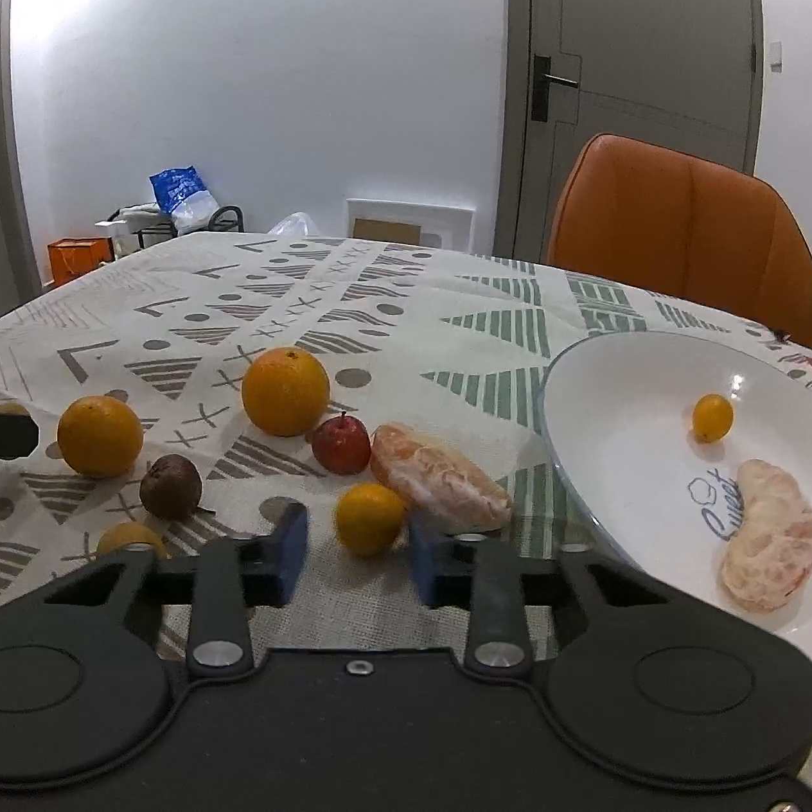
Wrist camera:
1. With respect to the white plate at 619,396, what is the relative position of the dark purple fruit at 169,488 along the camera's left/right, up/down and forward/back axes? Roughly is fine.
Left by 8 inches, down by 1 inch, back by 2 inches.
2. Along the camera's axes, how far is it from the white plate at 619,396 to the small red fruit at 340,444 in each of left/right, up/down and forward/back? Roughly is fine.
Left by 5 inches, down by 1 inch, back by 1 inch.
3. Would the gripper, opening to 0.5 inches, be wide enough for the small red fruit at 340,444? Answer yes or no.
No.
